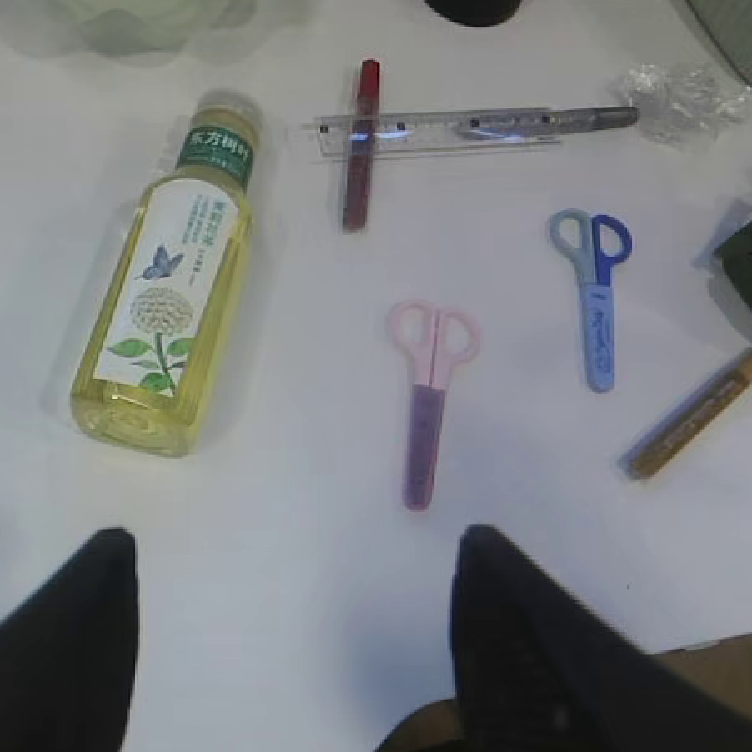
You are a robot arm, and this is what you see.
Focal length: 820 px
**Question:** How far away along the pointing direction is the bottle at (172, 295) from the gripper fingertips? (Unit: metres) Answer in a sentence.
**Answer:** The approach depth from the fingertips to the bottle at (172, 295) is about 0.270 metres.

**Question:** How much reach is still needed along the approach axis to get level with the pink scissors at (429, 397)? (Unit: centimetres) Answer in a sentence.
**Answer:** Moving straight along its axis, the tool tip reaches the level of the pink scissors at (429, 397) after 31.3 centimetres.

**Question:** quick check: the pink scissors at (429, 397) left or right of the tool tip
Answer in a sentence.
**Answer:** The side of the gripper that the pink scissors at (429, 397) is on is the right.

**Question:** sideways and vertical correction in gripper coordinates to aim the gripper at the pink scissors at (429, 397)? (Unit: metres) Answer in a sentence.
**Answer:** Aligning the claw with the pink scissors at (429, 397) in the tool frame takes 0.077 metres to the right and 0.104 metres down.

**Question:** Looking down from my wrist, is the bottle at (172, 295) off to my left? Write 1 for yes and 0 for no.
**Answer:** 1

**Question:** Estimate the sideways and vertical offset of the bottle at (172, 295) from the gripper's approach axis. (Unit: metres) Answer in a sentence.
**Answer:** The sideways and vertical offset from the gripper's axis to the bottle at (172, 295) is 0.055 metres to the left and 0.034 metres down.

